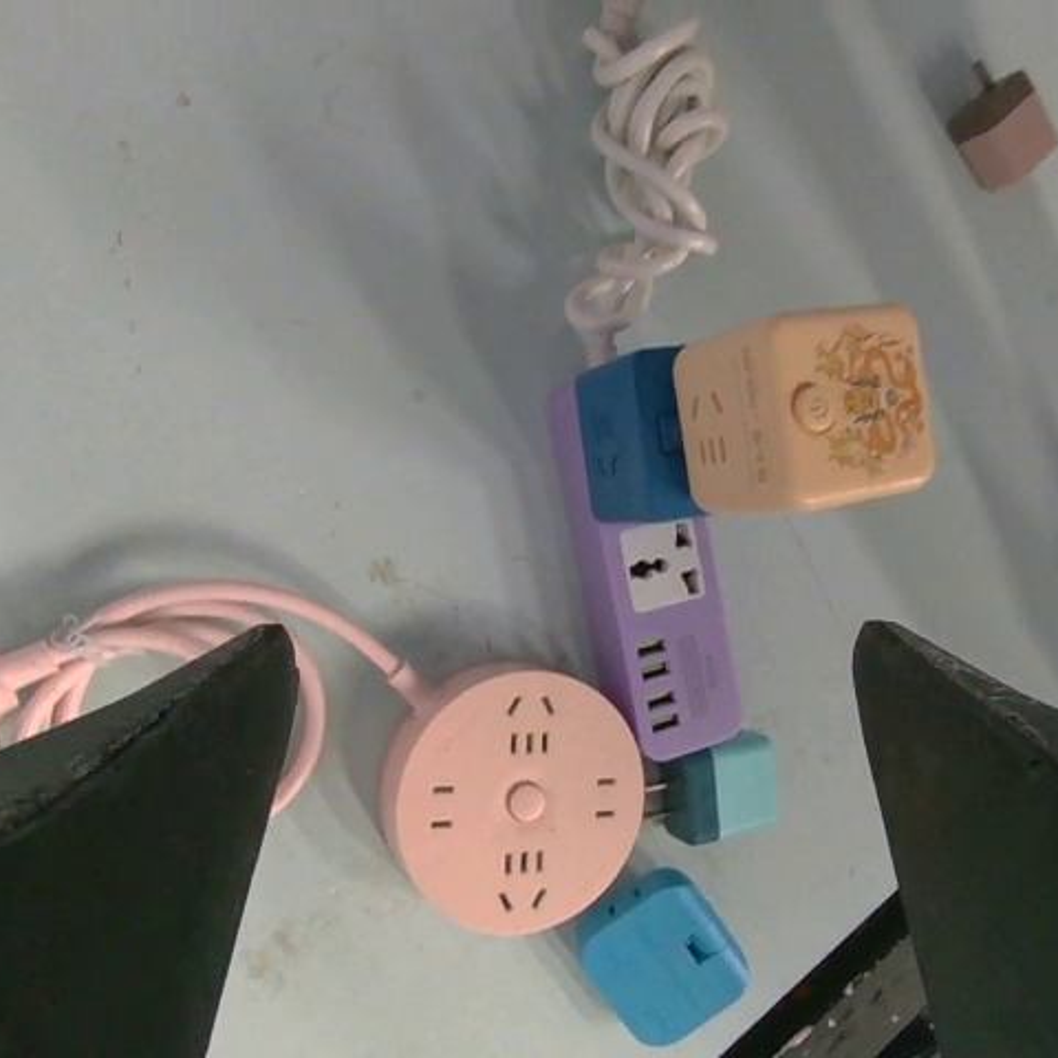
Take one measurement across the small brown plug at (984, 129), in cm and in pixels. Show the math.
Real span ≈ 4.7 cm
Edge pixels: (955, 146), (1039, 99)
Span in pixels = √((1039 − 955)² + (146 − 99)²) = 96 px
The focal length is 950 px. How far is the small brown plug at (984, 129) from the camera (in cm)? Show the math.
Distance = focal length × real span / span in pixels = 950 × 4.7 / 96 = 46.5 cm
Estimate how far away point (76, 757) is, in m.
0.091
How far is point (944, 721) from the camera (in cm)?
11.1
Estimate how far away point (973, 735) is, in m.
0.103
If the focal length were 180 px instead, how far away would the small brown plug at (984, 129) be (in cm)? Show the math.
Distance = focal length × real span / span in pixels = 180 × 4.7 / 96 = 8.8 cm
